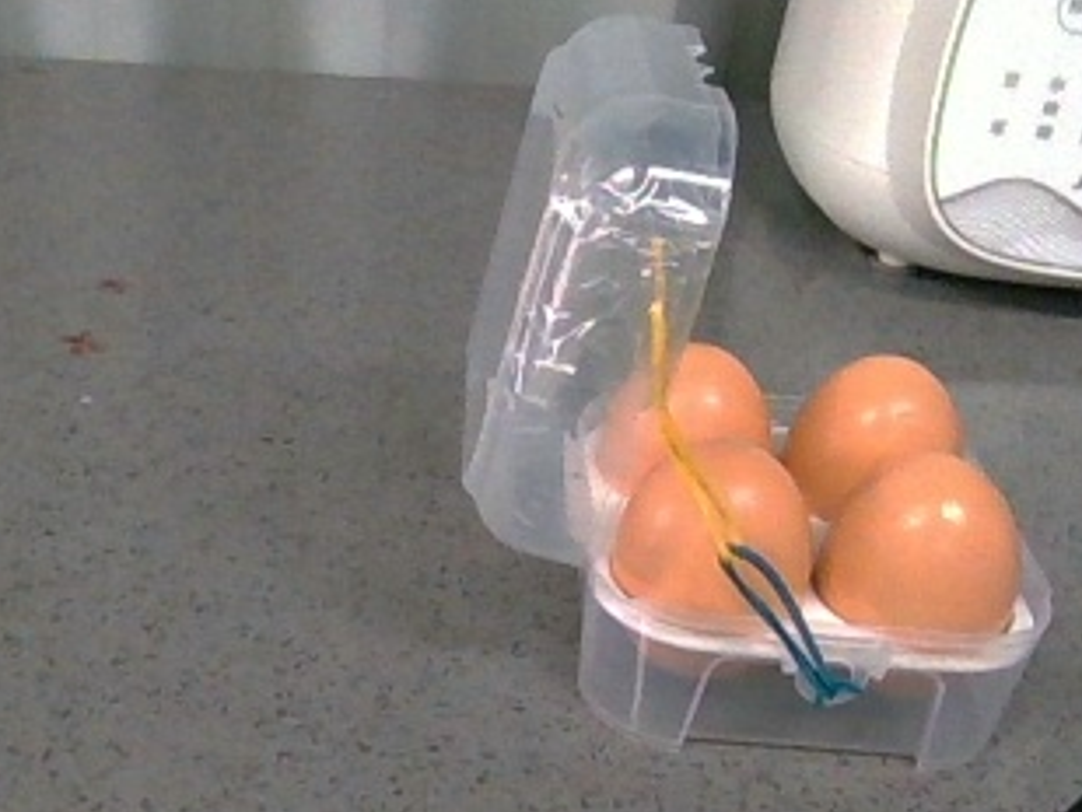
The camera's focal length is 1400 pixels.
### Do you know how wide the egg near x=919, y=554 is? Round it.
~4 centimeters

